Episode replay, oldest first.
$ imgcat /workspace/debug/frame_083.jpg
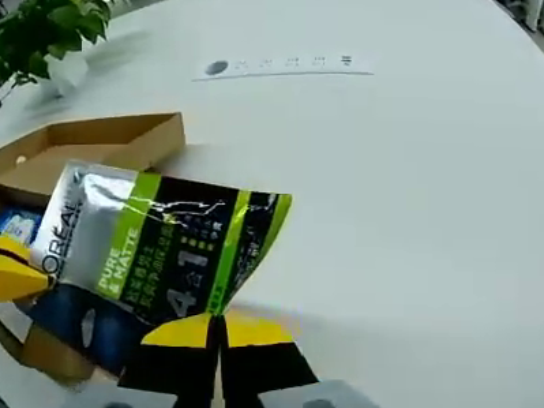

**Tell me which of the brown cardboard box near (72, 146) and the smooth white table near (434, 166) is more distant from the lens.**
the brown cardboard box

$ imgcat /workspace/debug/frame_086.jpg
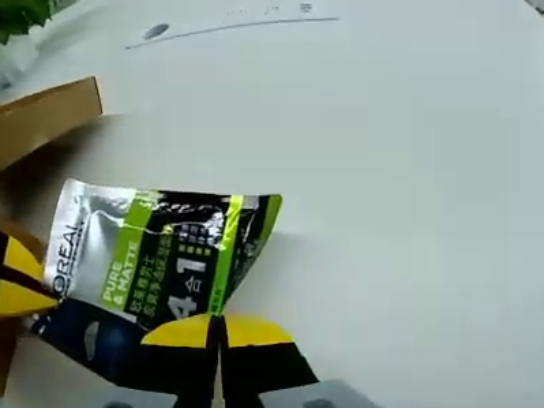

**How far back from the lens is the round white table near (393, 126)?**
7.4 in

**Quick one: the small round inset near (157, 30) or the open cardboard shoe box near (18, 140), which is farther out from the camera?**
the small round inset

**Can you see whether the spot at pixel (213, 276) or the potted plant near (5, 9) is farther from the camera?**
the potted plant near (5, 9)

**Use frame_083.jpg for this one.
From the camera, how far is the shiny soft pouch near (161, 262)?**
5.7 in

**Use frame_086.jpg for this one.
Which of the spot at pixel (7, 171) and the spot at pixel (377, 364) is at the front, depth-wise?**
the spot at pixel (377, 364)

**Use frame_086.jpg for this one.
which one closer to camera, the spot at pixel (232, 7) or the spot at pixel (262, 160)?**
the spot at pixel (262, 160)

